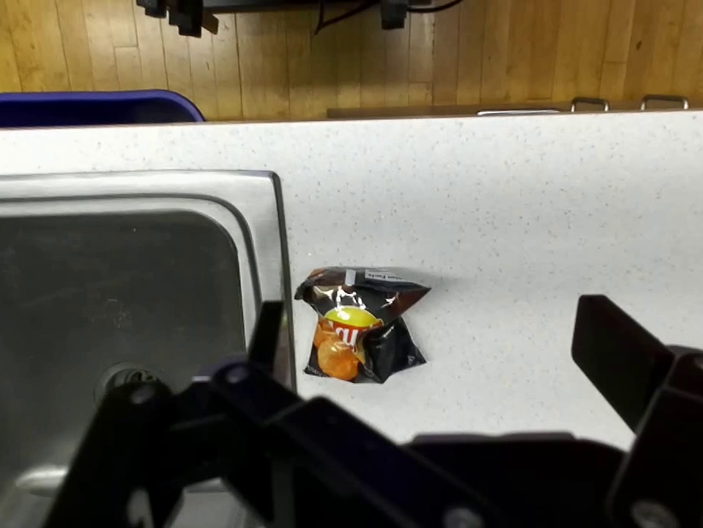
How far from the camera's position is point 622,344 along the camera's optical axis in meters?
0.137

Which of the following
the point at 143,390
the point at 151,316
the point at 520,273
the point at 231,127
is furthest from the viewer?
the point at 151,316

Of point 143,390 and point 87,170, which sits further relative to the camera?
point 87,170

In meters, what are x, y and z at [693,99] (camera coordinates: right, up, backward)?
(0.824, 0.398, -1.338)

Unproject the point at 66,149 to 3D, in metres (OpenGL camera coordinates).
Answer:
(-0.259, 0.103, -0.477)

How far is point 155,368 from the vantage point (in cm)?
69.8

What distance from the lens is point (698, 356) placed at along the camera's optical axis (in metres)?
0.122

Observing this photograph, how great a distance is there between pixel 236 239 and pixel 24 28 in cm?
108.9

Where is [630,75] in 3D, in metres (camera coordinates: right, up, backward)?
(0.662, 0.449, -1.310)

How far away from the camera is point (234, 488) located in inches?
4.43

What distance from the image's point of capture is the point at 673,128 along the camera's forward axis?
0.497 m

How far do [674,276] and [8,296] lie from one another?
75.4cm

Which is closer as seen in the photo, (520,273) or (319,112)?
(520,273)

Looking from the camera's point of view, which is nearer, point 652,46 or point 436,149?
point 436,149

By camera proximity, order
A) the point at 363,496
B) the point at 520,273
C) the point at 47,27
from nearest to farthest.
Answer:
the point at 363,496
the point at 520,273
the point at 47,27

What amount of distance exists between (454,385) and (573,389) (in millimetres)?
127

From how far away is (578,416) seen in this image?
0.593 metres

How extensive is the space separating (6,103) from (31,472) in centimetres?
55.2

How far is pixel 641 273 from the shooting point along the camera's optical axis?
54.2 centimetres

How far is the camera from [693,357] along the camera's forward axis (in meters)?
0.123

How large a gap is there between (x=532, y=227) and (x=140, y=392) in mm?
474

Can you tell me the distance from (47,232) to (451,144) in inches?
18.96

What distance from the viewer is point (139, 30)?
1231mm
